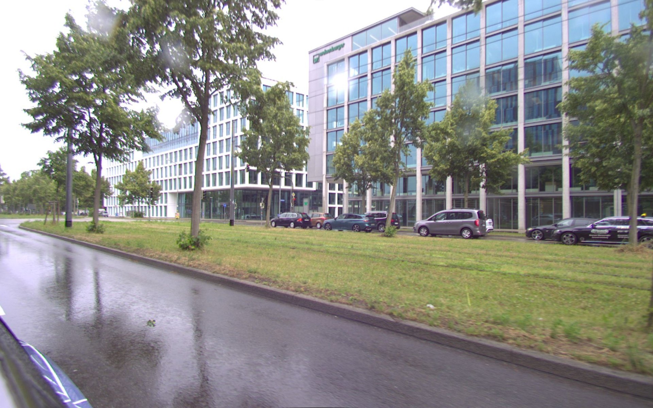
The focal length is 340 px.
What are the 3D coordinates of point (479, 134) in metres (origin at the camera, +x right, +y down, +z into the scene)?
(11.92, -5.00, 25.56)

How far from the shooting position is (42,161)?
22.8 metres

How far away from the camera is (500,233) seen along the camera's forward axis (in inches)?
1107

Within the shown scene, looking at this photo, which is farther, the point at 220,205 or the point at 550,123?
the point at 220,205

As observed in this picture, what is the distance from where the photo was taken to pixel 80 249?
1182 centimetres

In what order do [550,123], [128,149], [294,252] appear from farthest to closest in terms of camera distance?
[550,123]
[128,149]
[294,252]

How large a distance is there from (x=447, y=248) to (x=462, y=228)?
9.14 m

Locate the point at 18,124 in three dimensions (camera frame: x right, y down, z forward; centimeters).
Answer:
(-1281, -321, 1435)

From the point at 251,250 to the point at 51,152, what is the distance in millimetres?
20598

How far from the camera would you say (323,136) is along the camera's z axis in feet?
174

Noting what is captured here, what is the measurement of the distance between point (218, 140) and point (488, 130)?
59.2 metres

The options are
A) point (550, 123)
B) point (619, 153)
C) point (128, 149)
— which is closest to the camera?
point (128, 149)

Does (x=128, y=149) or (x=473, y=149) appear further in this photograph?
(x=473, y=149)

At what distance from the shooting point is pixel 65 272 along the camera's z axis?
7591mm

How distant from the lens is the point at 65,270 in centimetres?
789

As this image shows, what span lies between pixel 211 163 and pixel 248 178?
45.1 feet

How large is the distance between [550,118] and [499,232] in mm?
13178

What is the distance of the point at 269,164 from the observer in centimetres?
2547

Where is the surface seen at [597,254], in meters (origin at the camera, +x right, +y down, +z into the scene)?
(8.99, 1.65, 11.03)

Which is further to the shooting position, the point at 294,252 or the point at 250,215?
the point at 250,215

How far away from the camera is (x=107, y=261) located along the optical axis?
9414 mm

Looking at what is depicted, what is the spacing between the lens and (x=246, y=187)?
218 ft

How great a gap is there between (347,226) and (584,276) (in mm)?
19307
